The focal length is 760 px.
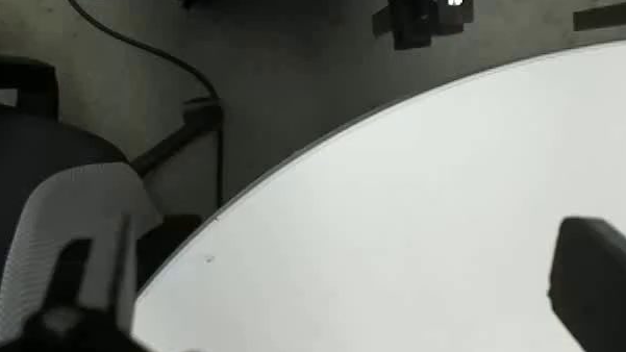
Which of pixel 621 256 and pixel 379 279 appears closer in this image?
pixel 621 256

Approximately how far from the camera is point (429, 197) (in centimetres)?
49.7

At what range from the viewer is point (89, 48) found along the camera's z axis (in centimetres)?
128.0

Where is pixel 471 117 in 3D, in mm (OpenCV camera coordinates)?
(96, -37, 492)

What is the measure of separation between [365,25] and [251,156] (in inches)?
11.30

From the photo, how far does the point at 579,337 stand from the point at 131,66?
1203 millimetres

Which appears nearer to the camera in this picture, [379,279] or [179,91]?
[379,279]

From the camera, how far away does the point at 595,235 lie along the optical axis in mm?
158

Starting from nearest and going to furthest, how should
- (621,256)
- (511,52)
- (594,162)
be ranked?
(621,256) < (594,162) < (511,52)

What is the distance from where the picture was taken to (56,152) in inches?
29.92

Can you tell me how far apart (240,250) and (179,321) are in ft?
0.206

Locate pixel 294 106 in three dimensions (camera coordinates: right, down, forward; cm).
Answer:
(-3.3, -11.7, 129.3)

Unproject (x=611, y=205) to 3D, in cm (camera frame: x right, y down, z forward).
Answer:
(18.1, 1.8, 50.4)

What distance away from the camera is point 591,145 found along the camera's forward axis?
0.499 m

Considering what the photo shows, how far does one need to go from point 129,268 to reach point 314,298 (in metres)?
0.370

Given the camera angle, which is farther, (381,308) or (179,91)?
(179,91)

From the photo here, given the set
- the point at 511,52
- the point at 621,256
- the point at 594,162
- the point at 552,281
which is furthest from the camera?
the point at 511,52

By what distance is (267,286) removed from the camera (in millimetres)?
499

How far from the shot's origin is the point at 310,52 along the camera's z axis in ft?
4.202

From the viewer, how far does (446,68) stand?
1.293 meters

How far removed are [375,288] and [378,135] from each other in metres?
0.098

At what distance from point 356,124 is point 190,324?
170 mm

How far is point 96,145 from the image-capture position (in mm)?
771
